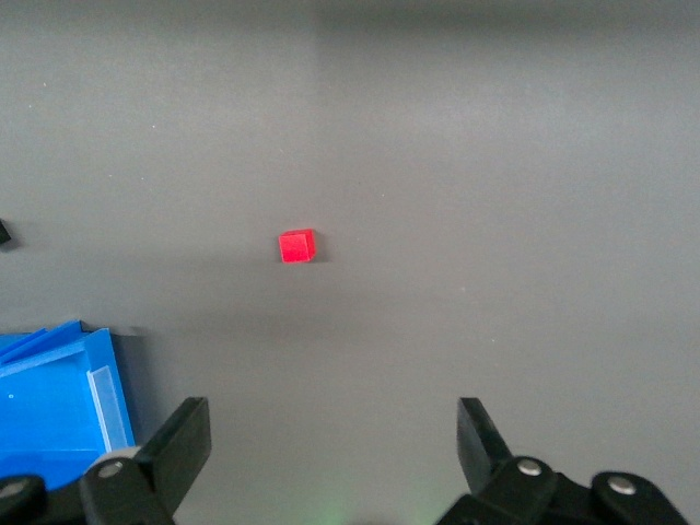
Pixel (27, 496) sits 9.5 cm from the camera.
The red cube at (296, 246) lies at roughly 53.1 cm from the camera.
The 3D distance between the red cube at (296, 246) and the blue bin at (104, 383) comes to 34.0 cm.
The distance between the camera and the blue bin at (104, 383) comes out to 58.6 cm.
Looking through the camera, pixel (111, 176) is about 56.5 cm away.
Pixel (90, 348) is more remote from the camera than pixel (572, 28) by 9.0 cm.
